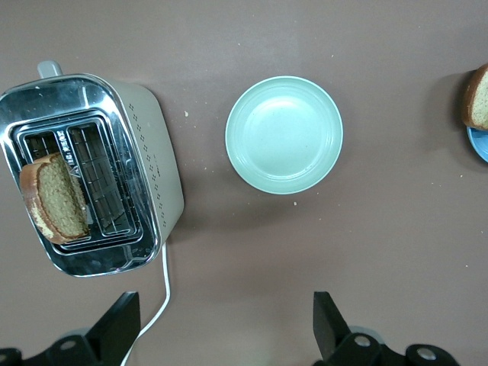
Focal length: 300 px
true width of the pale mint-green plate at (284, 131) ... 0.199 m
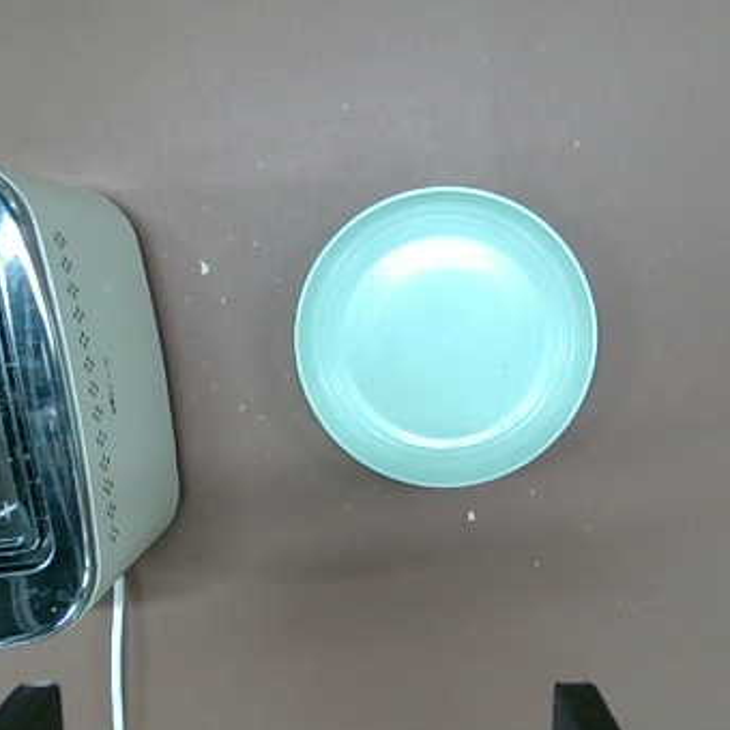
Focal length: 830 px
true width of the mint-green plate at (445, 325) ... 0.199 m
